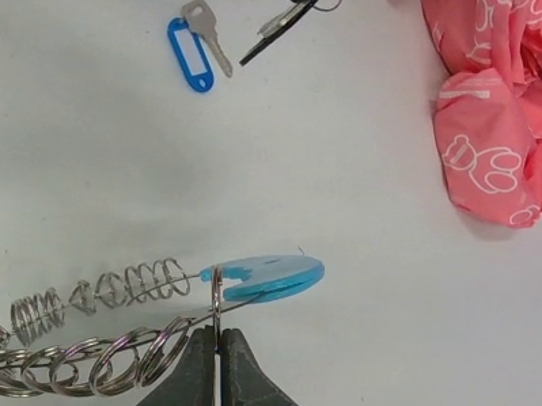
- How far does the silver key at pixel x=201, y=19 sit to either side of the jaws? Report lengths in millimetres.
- 13 mm to the left.
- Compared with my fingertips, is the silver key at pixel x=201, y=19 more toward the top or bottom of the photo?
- Top.
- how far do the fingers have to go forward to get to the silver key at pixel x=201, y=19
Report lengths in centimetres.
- Around 26.8 cm.
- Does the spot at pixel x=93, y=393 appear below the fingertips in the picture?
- Yes.
